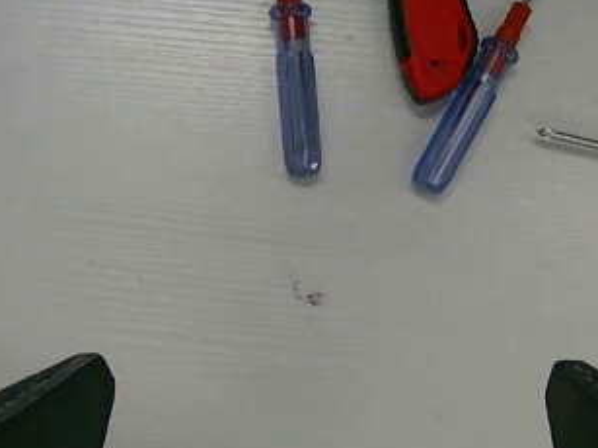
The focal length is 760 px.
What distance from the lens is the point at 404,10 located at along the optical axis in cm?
36.3

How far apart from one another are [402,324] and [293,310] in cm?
5.5

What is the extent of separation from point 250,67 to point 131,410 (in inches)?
6.88

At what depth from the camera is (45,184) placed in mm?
370

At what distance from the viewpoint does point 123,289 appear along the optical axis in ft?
1.213

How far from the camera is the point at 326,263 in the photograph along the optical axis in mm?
374

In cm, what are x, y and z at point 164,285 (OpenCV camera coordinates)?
(-6.4, 3.0, 37.1)

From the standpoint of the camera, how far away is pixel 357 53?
1.241ft

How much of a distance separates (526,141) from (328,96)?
10.2cm

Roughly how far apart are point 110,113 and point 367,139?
0.123 metres

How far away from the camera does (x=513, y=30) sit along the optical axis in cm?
36.9

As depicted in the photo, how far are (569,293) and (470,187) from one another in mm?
74

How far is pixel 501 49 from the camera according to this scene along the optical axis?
36.6cm

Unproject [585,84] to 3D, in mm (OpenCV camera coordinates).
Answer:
(146, -71, 383)

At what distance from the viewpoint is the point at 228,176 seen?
14.71 inches

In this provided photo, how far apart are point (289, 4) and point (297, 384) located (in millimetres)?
181

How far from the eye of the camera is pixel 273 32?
1.236 ft

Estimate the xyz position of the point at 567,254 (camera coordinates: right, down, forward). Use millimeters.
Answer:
(137, 15, 379)
